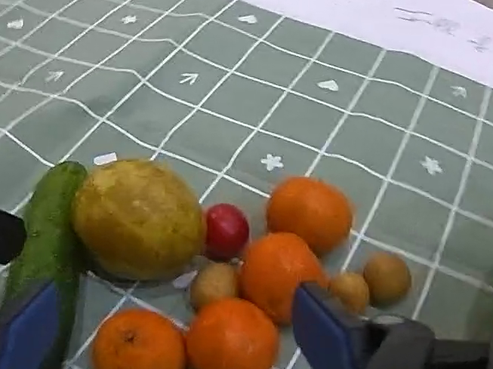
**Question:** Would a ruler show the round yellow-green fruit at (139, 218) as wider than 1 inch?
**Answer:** Yes.

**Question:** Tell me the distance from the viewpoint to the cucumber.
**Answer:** 11 inches.

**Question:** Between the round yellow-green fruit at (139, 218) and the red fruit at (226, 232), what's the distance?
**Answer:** 2 inches.

